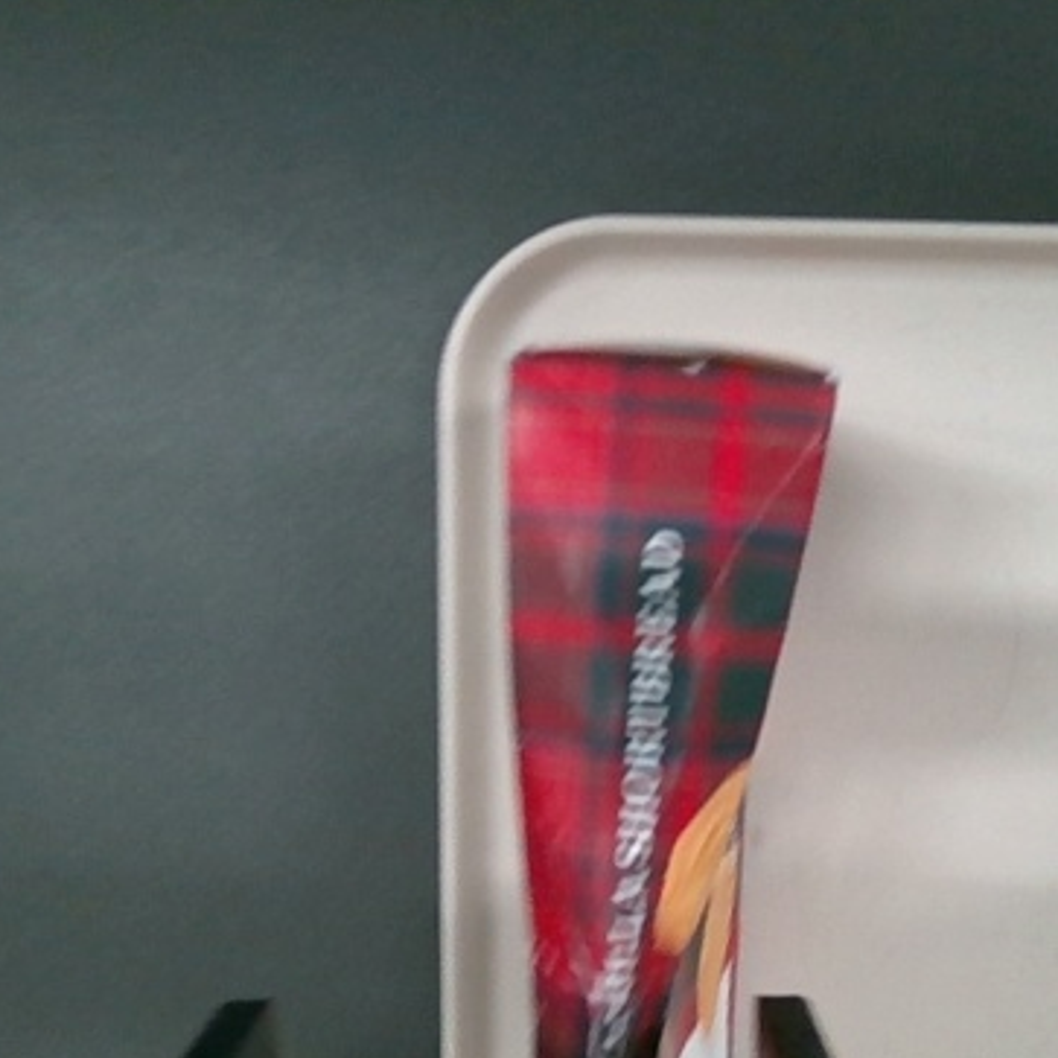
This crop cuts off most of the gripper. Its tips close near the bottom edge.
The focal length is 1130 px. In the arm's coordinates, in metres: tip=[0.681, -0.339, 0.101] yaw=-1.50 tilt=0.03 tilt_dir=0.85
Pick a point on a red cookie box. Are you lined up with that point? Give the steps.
Red cookie box: at (654, 628)
Spot straight below the gripper: (541, 845)
Gap right in the image: about 0.021 m
Gap up in the image: about 0.061 m
Image right, in the arm's axes = (cos(yaw), sin(yaw)) = (cos(-1.50), sin(-1.50)) = (0.071, -0.997)
Image up, in the arm's axes = (-sin(yaw), cos(yaw)) = (0.997, 0.071)
Move = gap right * image right + gap up * image up = 0.021 * (0.071, -0.997) + 0.061 * (0.997, 0.071) = (0.062, -0.017) m
New position = tip + move = (0.681, -0.339) + (0.062, -0.017) = (0.743, -0.356) m
Length of the move = sqrt(0.062^2 + (-0.017)^2) = 0.064 m
Lined up (within 0.02 m)? 0.064 >= 0.02, so no
